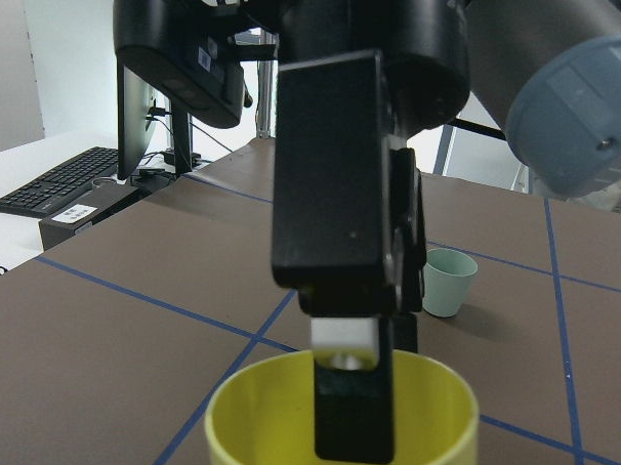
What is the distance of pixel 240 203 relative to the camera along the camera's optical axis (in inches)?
39.28

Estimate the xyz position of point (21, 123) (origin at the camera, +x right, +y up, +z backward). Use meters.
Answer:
(-1.245, 0.470, -2.031)

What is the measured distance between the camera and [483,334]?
694mm

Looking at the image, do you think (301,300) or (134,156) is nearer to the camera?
(301,300)

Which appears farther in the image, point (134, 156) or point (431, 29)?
point (134, 156)

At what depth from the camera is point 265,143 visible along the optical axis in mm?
1353

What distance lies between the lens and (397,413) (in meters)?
0.166

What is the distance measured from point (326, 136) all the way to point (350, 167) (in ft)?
0.040

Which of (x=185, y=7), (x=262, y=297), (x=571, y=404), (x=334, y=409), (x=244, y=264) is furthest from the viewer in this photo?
(x=244, y=264)

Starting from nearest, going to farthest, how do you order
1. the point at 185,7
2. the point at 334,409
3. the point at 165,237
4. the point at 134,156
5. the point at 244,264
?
the point at 334,409 → the point at 185,7 → the point at 244,264 → the point at 165,237 → the point at 134,156

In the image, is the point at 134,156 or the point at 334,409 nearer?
the point at 334,409

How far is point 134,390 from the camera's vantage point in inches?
21.38

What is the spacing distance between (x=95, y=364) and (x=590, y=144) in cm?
56.0

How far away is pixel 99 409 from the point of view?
0.516m

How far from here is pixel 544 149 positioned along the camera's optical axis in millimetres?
235

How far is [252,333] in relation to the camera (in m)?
0.648

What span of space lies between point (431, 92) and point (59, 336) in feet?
1.963

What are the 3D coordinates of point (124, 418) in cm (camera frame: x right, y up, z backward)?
(-19.9, -20.0, -50.9)

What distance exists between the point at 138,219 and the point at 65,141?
744 mm

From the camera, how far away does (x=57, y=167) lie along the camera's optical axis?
4.044ft

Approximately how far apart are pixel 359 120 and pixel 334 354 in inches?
2.75

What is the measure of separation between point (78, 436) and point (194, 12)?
18.01 inches

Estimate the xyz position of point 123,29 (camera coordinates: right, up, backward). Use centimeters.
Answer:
(-7.0, 7.6, -17.6)
